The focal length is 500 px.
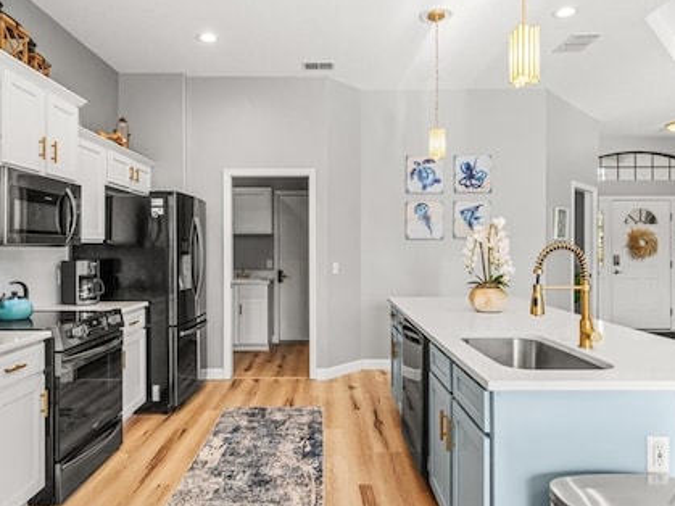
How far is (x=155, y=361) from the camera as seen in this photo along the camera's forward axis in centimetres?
402

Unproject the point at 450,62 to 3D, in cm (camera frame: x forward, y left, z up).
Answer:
(466, -105, 177)

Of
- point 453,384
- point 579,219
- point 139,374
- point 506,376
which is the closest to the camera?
point 506,376

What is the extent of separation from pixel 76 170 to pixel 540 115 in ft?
15.0

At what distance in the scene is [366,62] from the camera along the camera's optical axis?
15.2ft

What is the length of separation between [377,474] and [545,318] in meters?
1.34

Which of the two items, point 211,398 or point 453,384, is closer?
point 453,384

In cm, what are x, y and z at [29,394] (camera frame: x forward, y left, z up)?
(241, 149, -68)

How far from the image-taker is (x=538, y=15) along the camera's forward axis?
3.69 meters

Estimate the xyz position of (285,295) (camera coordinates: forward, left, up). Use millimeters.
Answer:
(7077, 731, -607)

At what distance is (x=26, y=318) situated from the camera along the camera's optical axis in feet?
9.35

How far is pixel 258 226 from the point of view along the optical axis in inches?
268

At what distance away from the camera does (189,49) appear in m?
4.32

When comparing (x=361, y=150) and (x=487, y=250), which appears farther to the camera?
(x=361, y=150)

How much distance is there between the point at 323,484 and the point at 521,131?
14.0 feet

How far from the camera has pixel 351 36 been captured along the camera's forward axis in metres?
4.07

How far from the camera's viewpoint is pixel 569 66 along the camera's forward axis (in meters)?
4.74

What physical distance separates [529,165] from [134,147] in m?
4.10

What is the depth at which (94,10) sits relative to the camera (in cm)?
362

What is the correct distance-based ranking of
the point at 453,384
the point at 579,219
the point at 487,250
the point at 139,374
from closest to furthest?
the point at 453,384 < the point at 487,250 < the point at 139,374 < the point at 579,219

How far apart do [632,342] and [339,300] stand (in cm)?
330

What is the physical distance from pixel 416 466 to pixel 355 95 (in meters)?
3.81
